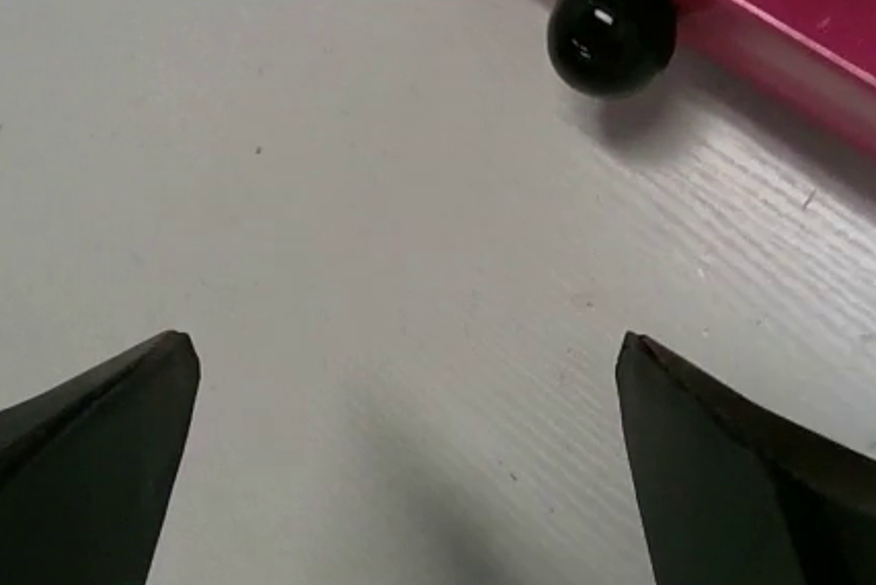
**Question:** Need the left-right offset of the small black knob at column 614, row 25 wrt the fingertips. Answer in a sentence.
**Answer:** The lateral offset of the small black knob at column 614, row 25 from the gripper fingertips is 4.6 centimetres to the right.

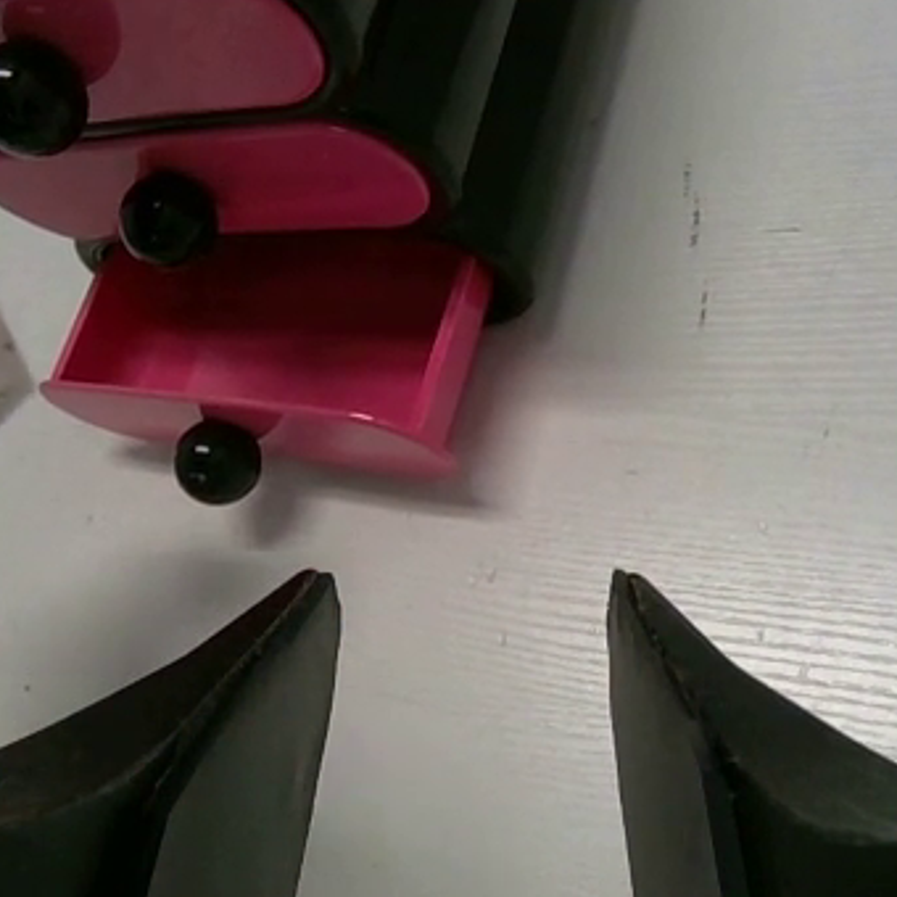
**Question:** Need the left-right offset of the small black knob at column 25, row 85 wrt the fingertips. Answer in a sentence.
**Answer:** The lateral offset of the small black knob at column 25, row 85 from the gripper fingertips is 12.6 centimetres to the left.

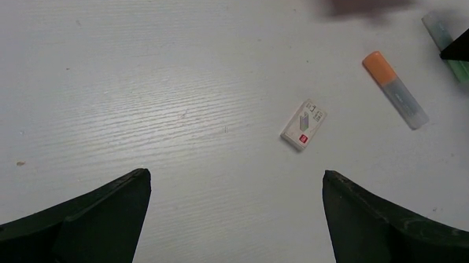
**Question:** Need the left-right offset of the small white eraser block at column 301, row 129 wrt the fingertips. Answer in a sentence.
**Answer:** The lateral offset of the small white eraser block at column 301, row 129 from the gripper fingertips is 6.8 centimetres to the right.

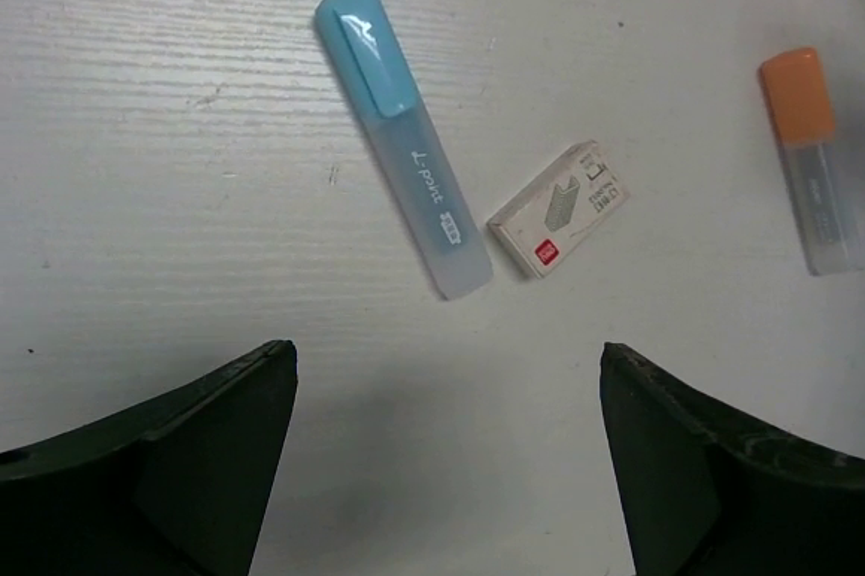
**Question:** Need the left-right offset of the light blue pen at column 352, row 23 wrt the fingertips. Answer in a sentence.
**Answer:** The lateral offset of the light blue pen at column 352, row 23 from the gripper fingertips is 3.4 centimetres to the left.

